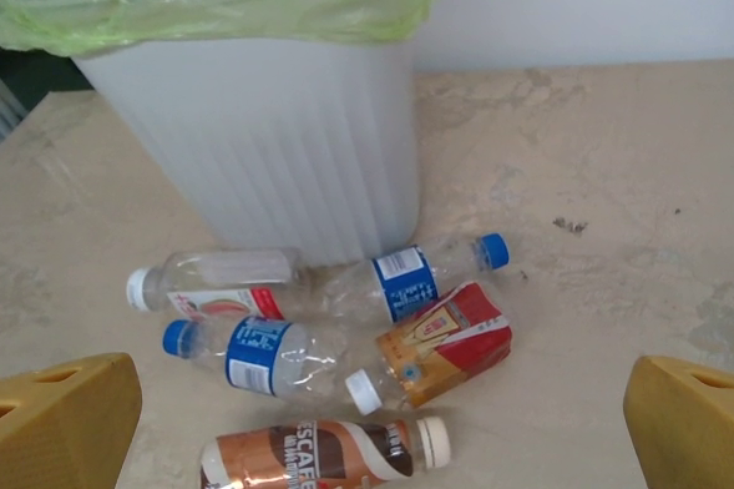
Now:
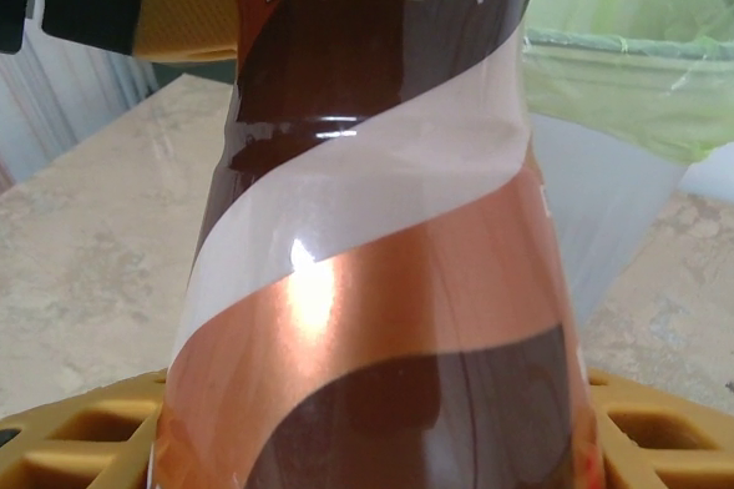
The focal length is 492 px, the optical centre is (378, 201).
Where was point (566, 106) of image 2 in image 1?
[240, 26]
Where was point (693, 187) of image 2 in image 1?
[528, 62]
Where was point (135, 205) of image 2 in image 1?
[22, 227]
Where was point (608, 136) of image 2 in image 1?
[295, 40]
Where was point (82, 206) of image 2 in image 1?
out of view
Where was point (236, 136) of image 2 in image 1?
out of view
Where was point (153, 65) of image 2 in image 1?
[15, 94]
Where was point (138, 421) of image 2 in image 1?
on the gripper
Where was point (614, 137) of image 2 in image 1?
[300, 40]
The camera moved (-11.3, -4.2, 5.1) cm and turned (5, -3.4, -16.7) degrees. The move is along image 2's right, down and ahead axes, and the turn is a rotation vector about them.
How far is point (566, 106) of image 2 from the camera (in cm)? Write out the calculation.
In image 1: (240, 26)
Lens distortion: small
Corrected for the turn = (240, 26) rotated by (-5, 3.4, 16.7) degrees = (322, 48)
Disparity in x = 322 − 566 = -244 px
Pixels from centre = 322 − 378 = -56 px
Depth = (focal length × move right − pixels from centre × move ahead) ÷ disparity = (492 × (-11.3) − (-56) × 5.1) ÷ (-244) = (-5559.6 − (-285.6)) ÷ (-244) = -5274 ÷ (-244) = 21.6 cm
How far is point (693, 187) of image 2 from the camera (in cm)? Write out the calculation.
In image 1: (528, 62)
Lens distortion: small
Corrected for the turn = (528, 62) rotated by (-5, 3.4, 16.7) degrees = (585, 157)
Disparity in x = 585 − 693 = -108 px
Pixels from centre = 585 − 378 = 207 px
Depth = (focal length × move right − pixels from centre × move ahead) ÷ disparity = (492 × (-11.3) − 207 × 5.1) ÷ (-108) = (-5559.6 − 1055.7) ÷ (-108) = -6615.3 ÷ (-108) = 61.3 cm
